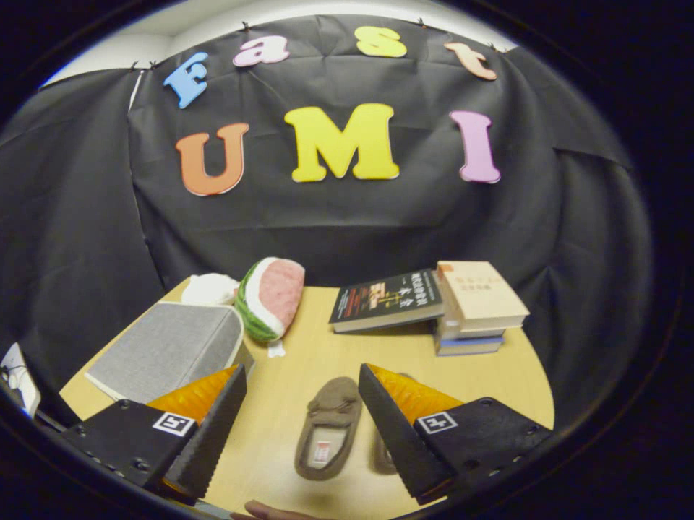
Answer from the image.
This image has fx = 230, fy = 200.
What distance separates the watermelon plush seen at (270, 297) from the camera? A rough figure will do. Reply in plain English.
Somewhere near 19 in.

Depth reading at the surface at (345, 199)? A rough figure will do. Reply in plain English.
29 in from the camera.

the depth at the surface at (426, 250)? A rough figure will do. Reply in plain English.
Depth: 31 in.

Depth to the surface at (284, 265), please. A rough figure will do. Reply in plain English.
That's 24 in.

What is the Euclidean distance between the watermelon plush seen at (270, 297) and the surface at (253, 327)? A rough figure will do. Reply in plain English.
It comes to 4 in.

